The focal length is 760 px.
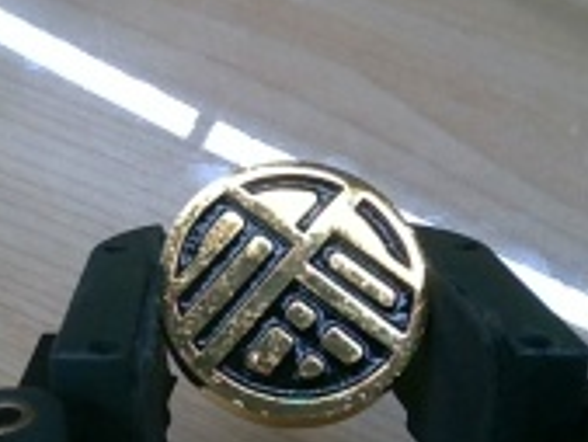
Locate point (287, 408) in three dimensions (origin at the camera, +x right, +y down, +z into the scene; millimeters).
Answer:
(-1, 21, 83)

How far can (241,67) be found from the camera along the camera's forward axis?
0.562 feet

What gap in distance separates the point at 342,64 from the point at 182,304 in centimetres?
9.9

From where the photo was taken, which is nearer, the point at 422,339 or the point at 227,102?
the point at 422,339

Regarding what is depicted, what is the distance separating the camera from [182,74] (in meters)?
0.170

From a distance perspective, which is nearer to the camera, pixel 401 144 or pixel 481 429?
pixel 481 429

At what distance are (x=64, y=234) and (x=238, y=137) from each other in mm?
42

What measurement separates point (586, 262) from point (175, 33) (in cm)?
10.2

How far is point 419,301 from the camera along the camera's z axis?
0.288 ft

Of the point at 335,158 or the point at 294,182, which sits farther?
the point at 335,158

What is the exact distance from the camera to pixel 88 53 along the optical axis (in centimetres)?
17.2

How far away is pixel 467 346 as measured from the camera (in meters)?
0.079

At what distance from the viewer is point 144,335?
7.5 cm

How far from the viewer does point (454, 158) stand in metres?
0.163

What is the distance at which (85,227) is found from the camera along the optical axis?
152mm

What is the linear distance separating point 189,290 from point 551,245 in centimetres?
9.2

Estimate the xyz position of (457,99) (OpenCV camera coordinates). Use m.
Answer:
(0.035, -0.027, 0.170)

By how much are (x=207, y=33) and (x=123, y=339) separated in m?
0.117

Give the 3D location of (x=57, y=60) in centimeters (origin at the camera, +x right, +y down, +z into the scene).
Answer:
(-5.5, -3.7, 17.0)

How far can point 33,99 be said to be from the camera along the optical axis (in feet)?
0.544

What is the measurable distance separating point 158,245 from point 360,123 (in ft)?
0.265
